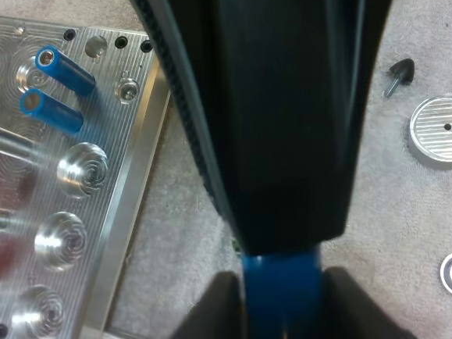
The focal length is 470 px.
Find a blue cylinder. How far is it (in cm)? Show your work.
Pixel: (51, 61)
Edge pixels: (38, 51), (91, 91)
Size in the image = √((91 − 38)² + (91 − 51)²) = 66 px
Real size ≈ 4.8 cm
Depth = focal length × real size / size in the image = 470 × 4.8 / 66 = 34.2 cm
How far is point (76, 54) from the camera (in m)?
0.370
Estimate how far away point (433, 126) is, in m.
0.332
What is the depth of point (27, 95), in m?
0.316
